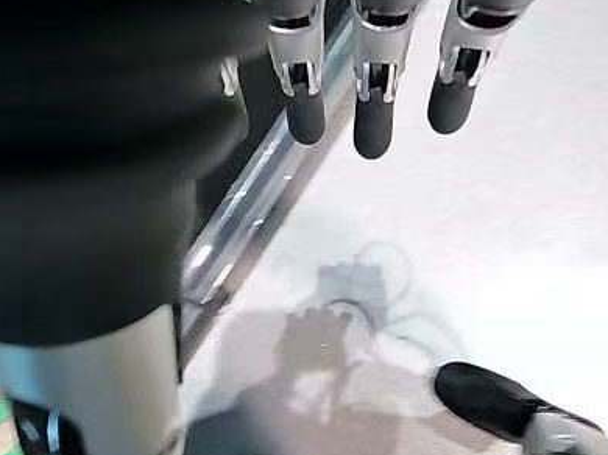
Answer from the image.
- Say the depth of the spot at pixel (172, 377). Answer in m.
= 0.098
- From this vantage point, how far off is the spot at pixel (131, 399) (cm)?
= 8.7
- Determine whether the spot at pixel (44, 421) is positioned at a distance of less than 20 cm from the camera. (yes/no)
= Yes.
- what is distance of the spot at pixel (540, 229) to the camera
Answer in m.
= 0.593
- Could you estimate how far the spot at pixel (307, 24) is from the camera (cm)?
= 14.9
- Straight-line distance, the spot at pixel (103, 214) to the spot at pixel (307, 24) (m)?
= 0.107
